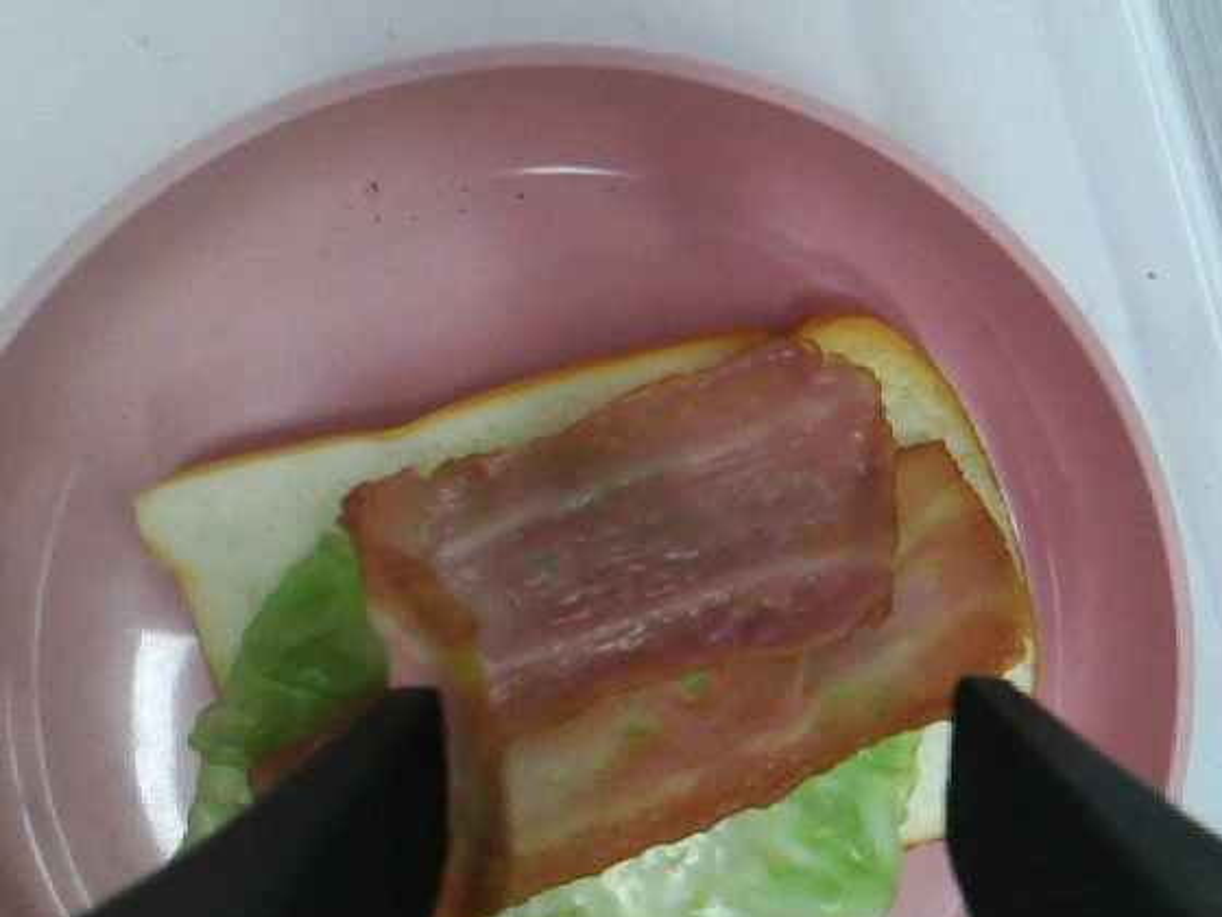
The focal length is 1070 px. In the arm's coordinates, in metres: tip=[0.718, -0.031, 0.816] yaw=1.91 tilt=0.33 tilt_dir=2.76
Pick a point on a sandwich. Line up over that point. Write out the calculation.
Sandwich: pixel (695, 579)
Spot straight below the gripper: (619, 644)
Gap right in the picture ≈ 0.011 m
Gap up in the picture ≈ 0.011 m
Picture right, in the arm's axes = (cos(yaw), sin(yaw)) = (cos(1.91), sin(1.91)) = (-0.333, 0.943)
Picture up, in the arm's axes = (-sin(yaw), cos(yaw)) = (-0.943, -0.333)
Move = gap right × picture right + gap up × picture up = 0.011 × (-0.333, 0.943) + 0.011 × (-0.943, -0.333) = (-0.014, 0.007) m
Target = tip + move = (0.718, -0.031) + (-0.014, 0.007) = (0.704, -0.024) m
Length of the move = √((-0.014)² + 0.007²) = 0.016 m
Lined up to begin with (within 0.02 m)? 0.016 < 0.02, so yes
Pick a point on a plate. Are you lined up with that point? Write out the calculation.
Plate: pixel (415, 234)
Spot straight below the gripper: (619, 644)
Gap right in the picture ≈ -0.031 m
Gap up in the picture ≈ 0.064 m
Picture right, in the arm's axes = (cos(yaw), sin(yaw)) = (cos(1.91), sin(1.91)) = (-0.333, 0.943)
Picture up, in the arm's axes = (-sin(yaw), cos(yaw)) = (-0.943, -0.333)
Move = gap right × picture right + gap up × picture up = -0.031 × (-0.333, 0.943) + 0.064 × (-0.943, -0.333) = (-0.050, -0.051) m
Target = tip + move = (0.718, -0.031) + (-0.050, -0.051) = (0.668, -0.082) m
Length of the move = √((-0.050)² + (-0.051)²) = 0.071 m
Lined up (within 0.02 m)? 0.071 ≥ 0.02, so no
